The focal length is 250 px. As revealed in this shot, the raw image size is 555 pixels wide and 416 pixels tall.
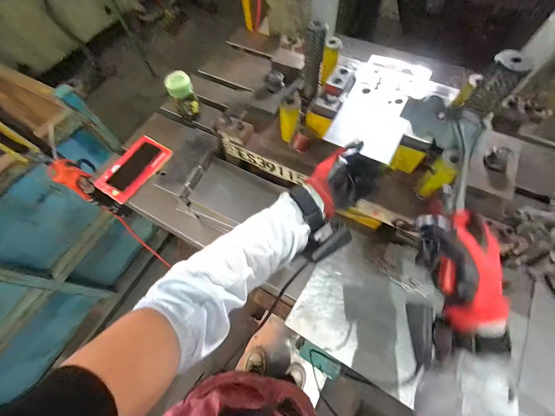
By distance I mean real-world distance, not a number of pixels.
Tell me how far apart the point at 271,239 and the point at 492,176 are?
1.459 ft

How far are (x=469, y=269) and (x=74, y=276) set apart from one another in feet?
4.645

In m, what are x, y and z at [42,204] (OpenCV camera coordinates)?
(-0.856, -0.013, 0.899)

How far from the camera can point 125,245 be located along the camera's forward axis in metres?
1.274

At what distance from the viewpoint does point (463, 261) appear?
0.264m

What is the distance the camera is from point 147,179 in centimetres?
68.4

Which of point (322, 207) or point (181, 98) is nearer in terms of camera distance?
point (322, 207)

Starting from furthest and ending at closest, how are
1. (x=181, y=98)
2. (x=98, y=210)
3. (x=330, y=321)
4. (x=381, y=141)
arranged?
(x=98, y=210)
(x=181, y=98)
(x=330, y=321)
(x=381, y=141)

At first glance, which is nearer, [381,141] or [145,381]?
[145,381]

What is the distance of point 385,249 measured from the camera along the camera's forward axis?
1.647 ft

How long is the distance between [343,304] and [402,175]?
29.3 centimetres

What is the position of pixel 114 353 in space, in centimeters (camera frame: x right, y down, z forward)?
(-12.4, 11.1, 18.9)

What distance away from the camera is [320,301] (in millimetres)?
524

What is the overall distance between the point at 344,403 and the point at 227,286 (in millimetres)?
1205

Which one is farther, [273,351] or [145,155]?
[273,351]

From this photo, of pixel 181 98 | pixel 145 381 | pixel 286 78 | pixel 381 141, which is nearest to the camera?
pixel 145 381

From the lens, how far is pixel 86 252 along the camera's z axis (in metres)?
1.120

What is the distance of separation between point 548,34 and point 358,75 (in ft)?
2.149

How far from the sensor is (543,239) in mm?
535

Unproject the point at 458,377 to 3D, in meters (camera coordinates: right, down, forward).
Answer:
(0.194, 0.182, 0.263)

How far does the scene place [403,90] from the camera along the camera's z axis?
1.591 feet

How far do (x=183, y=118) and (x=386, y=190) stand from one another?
0.629 metres

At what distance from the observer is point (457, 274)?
27.0 centimetres
